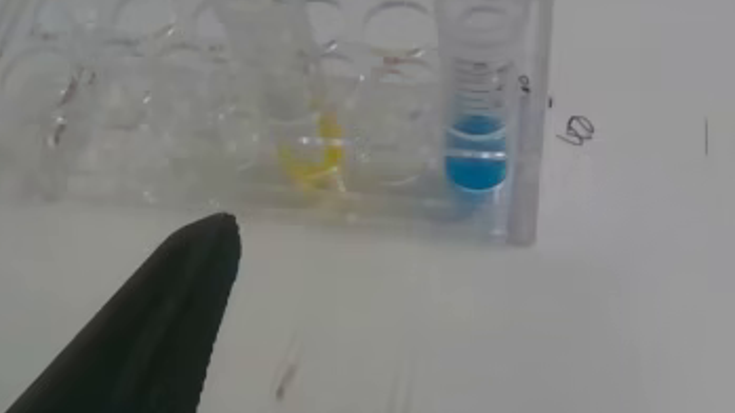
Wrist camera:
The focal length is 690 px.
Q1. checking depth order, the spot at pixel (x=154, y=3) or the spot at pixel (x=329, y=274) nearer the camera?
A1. spot at pixel (x=329, y=274)

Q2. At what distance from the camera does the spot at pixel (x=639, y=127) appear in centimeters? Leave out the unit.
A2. 33

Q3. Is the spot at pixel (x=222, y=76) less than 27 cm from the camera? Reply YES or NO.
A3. NO.

